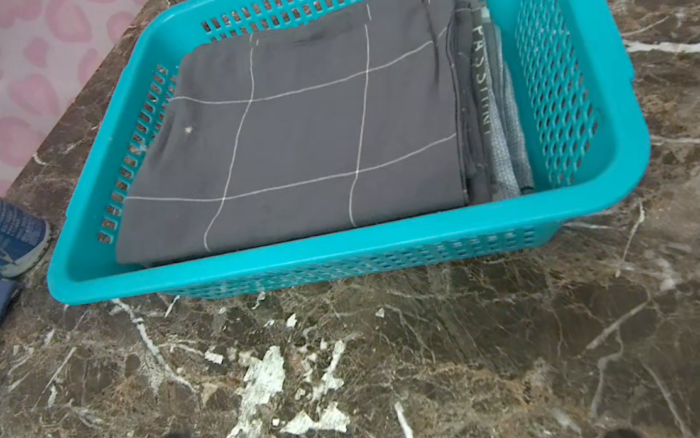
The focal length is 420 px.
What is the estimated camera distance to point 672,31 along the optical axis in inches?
12.14

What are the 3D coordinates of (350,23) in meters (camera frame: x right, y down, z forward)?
(0.002, -0.142, 0.331)

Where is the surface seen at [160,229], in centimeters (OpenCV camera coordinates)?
(-12.5, 0.6, 29.7)

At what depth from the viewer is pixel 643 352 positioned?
226 millimetres

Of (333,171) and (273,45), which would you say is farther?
(273,45)

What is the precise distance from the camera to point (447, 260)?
0.976ft

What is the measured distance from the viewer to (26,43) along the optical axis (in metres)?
0.620

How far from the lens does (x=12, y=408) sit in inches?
15.90

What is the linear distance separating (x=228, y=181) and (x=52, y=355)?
10.11 inches

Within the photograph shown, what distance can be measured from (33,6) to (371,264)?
0.628 metres

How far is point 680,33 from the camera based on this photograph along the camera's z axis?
305mm

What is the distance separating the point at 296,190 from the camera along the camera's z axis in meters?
0.276

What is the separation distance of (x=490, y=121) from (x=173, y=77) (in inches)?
11.38

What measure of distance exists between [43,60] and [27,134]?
100 millimetres

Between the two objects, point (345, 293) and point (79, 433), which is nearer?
point (345, 293)

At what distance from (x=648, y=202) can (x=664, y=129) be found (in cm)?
5.8

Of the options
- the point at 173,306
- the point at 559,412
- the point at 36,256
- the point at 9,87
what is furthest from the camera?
the point at 9,87

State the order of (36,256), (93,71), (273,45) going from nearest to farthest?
(273,45), (36,256), (93,71)

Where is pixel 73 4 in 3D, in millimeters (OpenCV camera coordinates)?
(-397, -292, 657)

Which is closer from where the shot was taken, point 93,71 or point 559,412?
point 559,412

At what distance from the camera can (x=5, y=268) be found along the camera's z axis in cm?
47.1

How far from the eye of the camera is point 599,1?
0.215m

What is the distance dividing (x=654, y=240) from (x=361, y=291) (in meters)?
0.198
